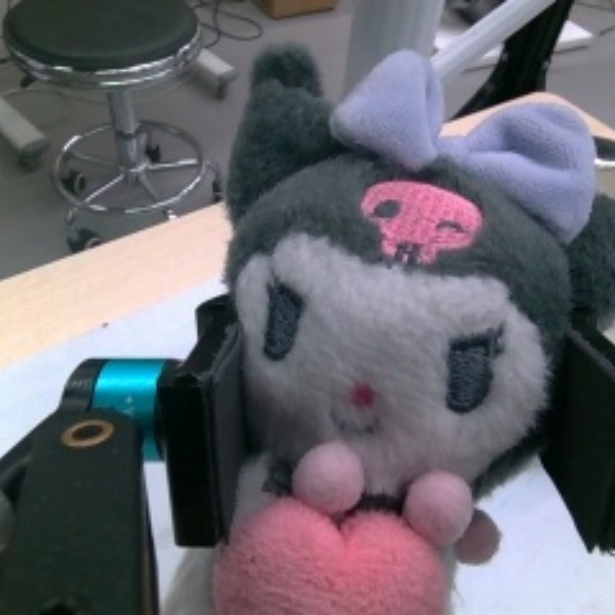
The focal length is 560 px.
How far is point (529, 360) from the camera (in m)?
0.08
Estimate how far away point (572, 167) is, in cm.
8.6
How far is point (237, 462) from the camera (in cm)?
8.3
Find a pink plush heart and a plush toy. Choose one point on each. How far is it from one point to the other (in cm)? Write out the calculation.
Pink plush heart: pixel (301, 565), depth ≈ 6.9 cm
Plush toy: pixel (429, 247), depth ≈ 7.8 cm
Difference across the image ≈ 4.4 cm
Depth difference = 7.8 − 6.9 = 0.9 cm
Total distance = √(difference across the image² + depth difference²) = √(4.4² + 0.9²) = 4.5 cm
